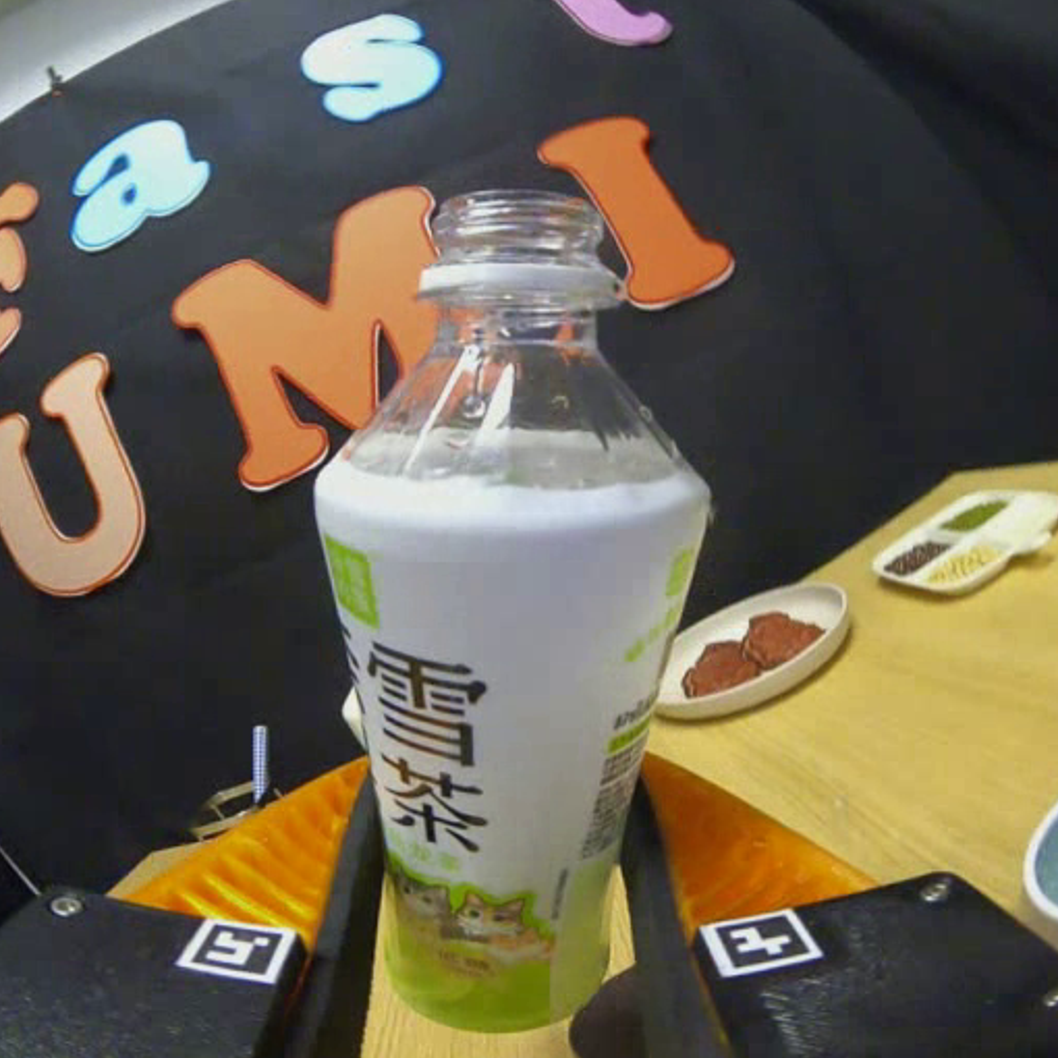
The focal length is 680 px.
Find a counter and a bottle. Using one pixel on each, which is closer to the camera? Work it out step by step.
Counter: pixel (1021, 695), depth ≈ 28.0 cm
Bottle: pixel (503, 677), depth ≈ 8.6 cm
Depths: 8.6 < 28.0
Closer to the camera: bottle
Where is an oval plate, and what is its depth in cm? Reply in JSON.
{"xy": [754, 652], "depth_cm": 52.0}
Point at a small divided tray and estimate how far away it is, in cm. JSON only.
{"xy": [967, 540], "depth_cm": 49.9}
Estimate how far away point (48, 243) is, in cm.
78.3
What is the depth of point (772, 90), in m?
0.81
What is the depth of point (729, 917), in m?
0.08
